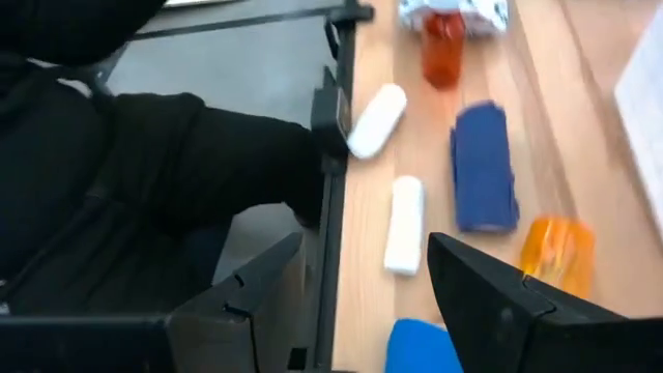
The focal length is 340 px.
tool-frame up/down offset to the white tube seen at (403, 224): down: 2.7 in
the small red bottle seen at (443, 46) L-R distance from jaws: right: 3.8 in
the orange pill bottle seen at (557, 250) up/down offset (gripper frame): down: 2.4 in
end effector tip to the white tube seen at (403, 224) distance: 6.8 in
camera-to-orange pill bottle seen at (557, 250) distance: 8.8 in
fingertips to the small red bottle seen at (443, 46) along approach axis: 10.2 in
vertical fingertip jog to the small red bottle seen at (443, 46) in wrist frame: up: 2.8 in
